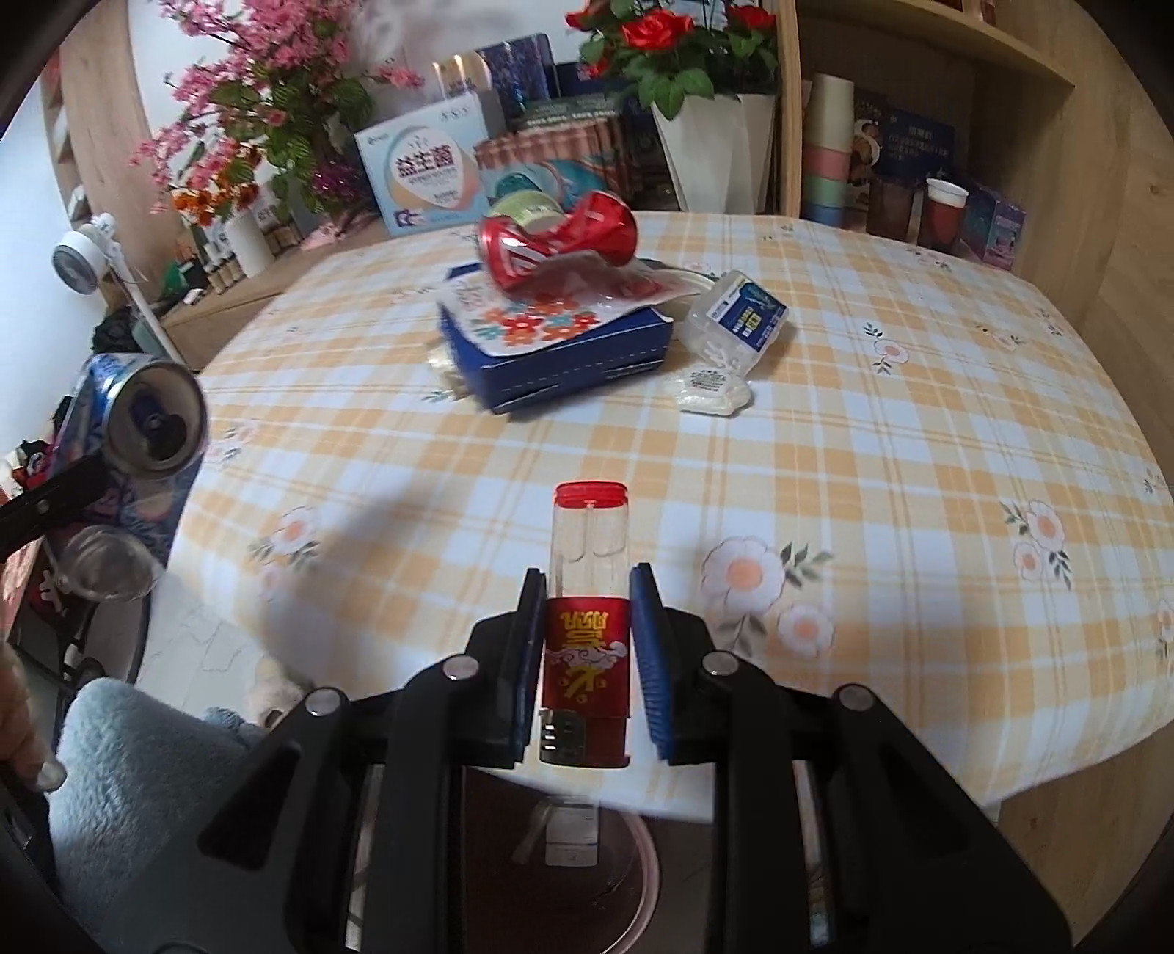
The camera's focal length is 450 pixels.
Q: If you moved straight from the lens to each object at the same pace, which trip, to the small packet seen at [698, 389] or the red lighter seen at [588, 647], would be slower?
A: The small packet.
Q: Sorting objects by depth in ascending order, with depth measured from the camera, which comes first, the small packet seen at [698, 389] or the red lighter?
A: The red lighter.
